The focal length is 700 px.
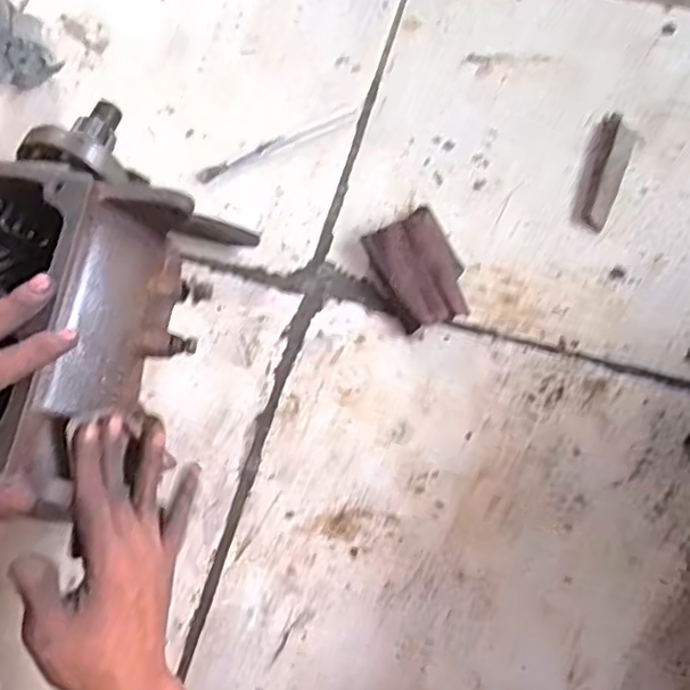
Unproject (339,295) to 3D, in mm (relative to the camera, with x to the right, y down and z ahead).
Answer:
(-5, -45, 626)

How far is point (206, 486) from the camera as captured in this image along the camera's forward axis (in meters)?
0.577

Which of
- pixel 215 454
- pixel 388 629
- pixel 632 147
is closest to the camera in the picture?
pixel 388 629

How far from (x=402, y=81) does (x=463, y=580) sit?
1.559 ft

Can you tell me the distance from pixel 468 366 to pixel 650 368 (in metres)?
0.152

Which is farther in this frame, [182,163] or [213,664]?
[182,163]

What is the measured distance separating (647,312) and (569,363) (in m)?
0.082

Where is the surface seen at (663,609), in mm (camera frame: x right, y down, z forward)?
(243, 202, 530)

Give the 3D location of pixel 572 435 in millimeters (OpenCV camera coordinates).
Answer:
(187, 74, 572)

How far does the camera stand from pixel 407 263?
610 millimetres

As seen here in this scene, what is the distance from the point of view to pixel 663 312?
60.1 cm

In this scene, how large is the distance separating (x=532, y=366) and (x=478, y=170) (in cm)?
19.8

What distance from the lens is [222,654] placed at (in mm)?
535

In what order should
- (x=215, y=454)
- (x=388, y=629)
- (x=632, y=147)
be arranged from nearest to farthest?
(x=388, y=629) < (x=215, y=454) < (x=632, y=147)

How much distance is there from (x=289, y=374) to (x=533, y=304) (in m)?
0.223

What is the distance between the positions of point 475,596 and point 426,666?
64 mm

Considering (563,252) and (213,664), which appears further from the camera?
(563,252)

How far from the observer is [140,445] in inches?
17.27

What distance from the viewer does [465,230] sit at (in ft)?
2.101

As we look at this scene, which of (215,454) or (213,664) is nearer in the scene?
(213,664)

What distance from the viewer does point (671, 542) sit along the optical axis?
54.4 centimetres

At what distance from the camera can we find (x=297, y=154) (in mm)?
678

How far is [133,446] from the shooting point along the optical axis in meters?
0.441
